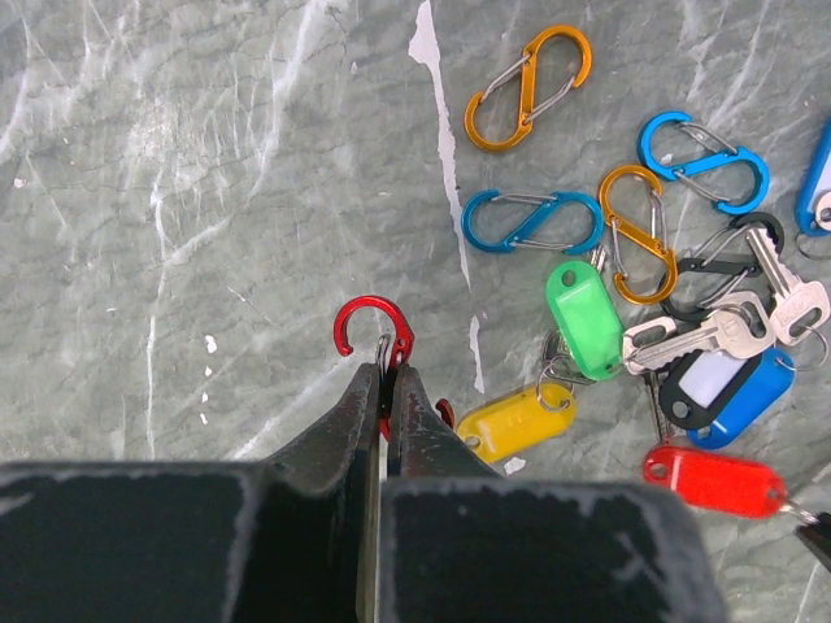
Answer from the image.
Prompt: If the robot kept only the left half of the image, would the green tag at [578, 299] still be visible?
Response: no

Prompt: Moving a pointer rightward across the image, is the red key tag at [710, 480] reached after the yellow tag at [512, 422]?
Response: yes

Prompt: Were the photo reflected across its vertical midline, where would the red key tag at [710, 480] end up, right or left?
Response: left

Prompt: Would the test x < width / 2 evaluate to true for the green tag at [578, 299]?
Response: no

